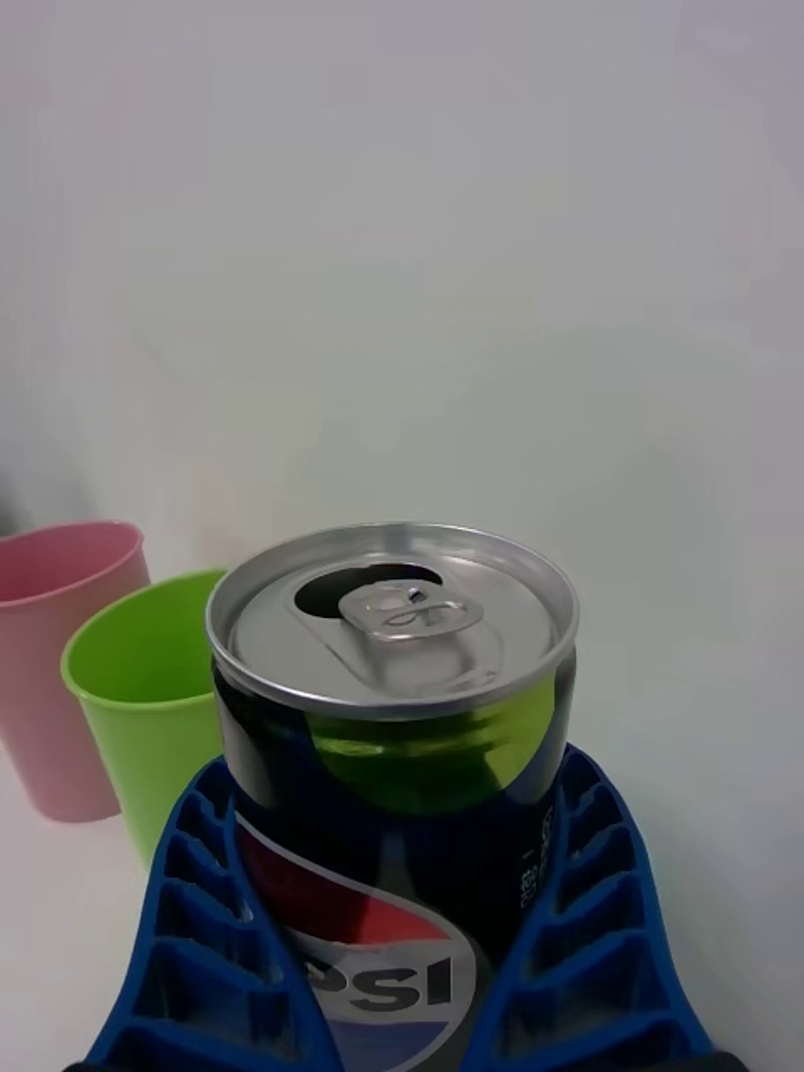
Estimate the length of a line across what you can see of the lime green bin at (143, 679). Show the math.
True size ~ 17.8 cm
Opposite edges: (142, 590), (142, 856)
Apparent size = 856 - 590 = 266 px
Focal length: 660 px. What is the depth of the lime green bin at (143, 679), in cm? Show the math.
Distance = focal length * true size / apparent size = 660 * 17.8 / 266 = 44.2 cm
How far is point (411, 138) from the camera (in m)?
0.320
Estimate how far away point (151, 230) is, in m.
0.524
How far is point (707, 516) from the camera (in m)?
0.270
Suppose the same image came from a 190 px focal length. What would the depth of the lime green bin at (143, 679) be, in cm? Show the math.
Distance = focal length * true size / apparent size = 190 * 17.8 / 266 = 12.7 cm
